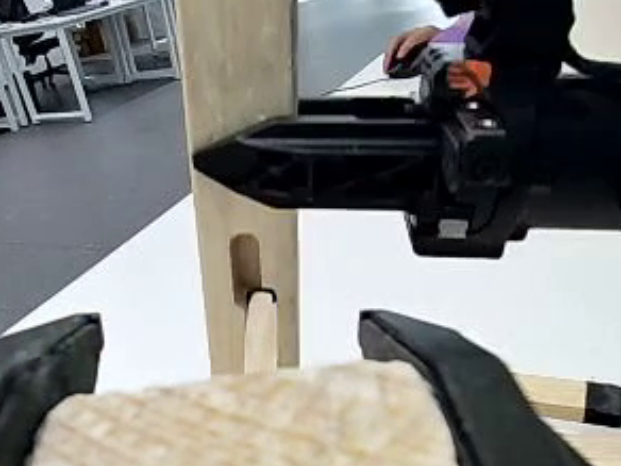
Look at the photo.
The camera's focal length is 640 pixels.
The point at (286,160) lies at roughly 0.202 metres from the camera.
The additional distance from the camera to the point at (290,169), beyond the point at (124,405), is 0.134 metres.
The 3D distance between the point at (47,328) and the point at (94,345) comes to 0.009 metres.
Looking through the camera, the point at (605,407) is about 0.339 metres away.
